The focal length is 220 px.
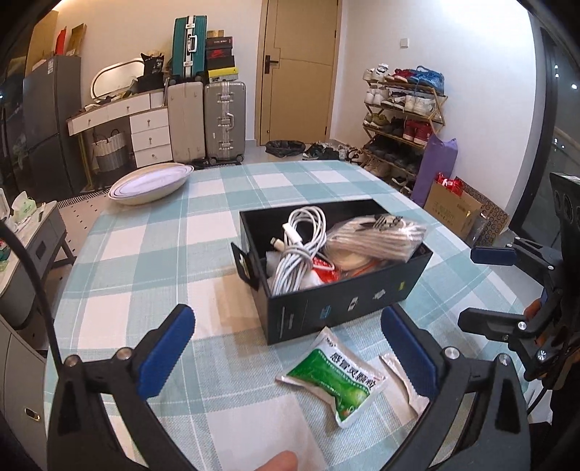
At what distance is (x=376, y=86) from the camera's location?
138.6 centimetres

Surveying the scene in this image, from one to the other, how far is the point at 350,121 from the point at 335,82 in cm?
56.5

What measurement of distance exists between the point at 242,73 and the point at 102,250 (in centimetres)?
227.1

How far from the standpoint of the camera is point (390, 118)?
153.2cm

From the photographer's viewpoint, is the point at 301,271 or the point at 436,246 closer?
the point at 301,271

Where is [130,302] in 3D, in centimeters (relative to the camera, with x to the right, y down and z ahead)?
(-18.5, 7.2, 20.5)

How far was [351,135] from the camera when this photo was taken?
2208 millimetres

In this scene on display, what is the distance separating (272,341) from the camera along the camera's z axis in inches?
7.40

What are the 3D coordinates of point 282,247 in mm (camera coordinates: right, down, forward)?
(-6, 6, 220)

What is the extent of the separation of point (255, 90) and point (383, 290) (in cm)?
240.3

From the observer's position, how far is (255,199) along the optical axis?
41.6 cm

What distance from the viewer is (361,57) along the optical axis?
5.378 feet

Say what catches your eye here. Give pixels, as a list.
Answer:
- silver sachet (414, 395)

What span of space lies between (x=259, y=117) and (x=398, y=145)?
4.817ft

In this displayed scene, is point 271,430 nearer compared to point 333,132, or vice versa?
point 271,430

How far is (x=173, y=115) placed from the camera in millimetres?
1418

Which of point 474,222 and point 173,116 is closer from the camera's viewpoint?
point 474,222

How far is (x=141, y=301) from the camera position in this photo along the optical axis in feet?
0.689
